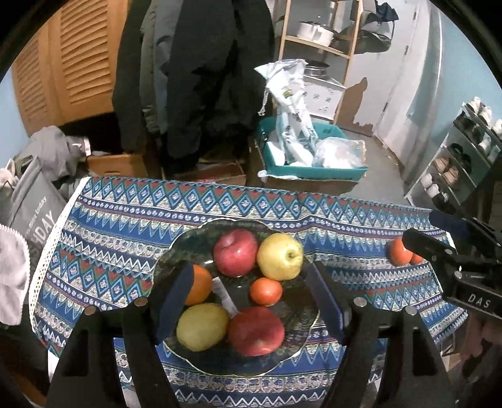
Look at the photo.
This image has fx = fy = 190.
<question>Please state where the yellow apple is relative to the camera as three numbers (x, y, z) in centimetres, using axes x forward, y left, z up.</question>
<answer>[24.1, -3.9, -5.8]</answer>
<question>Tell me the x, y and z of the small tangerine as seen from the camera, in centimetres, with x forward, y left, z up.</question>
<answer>[25.6, -2.3, -11.4]</answer>
